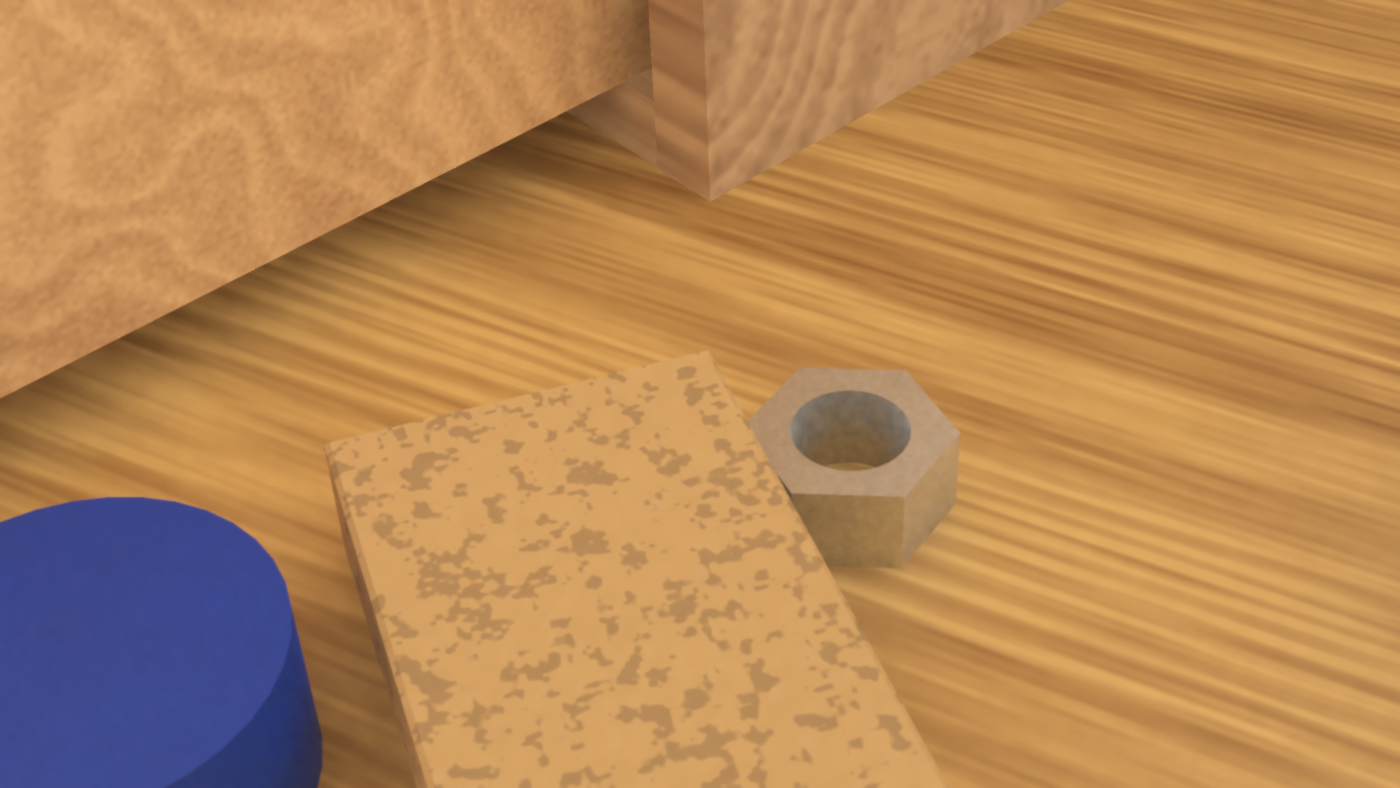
**Question:** By how much does the camera's distance to the nut located at (865, 434) exceed its distance to the surface at (631, 627)?
**Answer:** 47 mm

**Question:** By how much does the camera's distance to the surface at (476, 126) exceed its distance to the surface at (776, 502)?
**Answer:** 71 mm

**Question:** By how much does the camera's distance to the surface at (510, 62) exceed its distance to the surface at (787, 483)?
**Answer:** 56 mm

